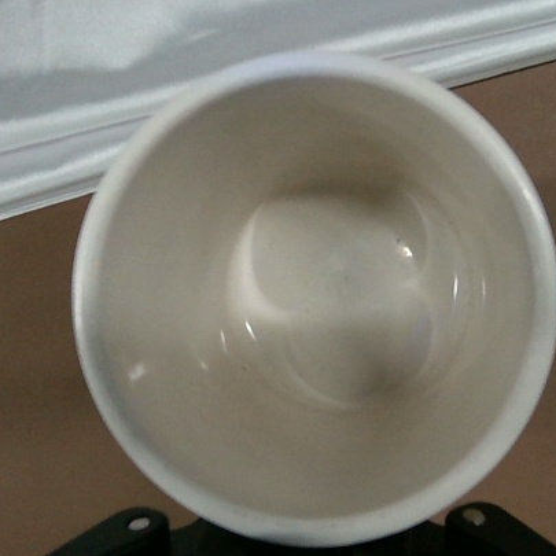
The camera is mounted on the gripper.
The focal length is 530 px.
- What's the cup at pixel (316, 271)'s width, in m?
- 0.102 metres.
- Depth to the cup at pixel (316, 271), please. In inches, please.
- 7.4 inches.
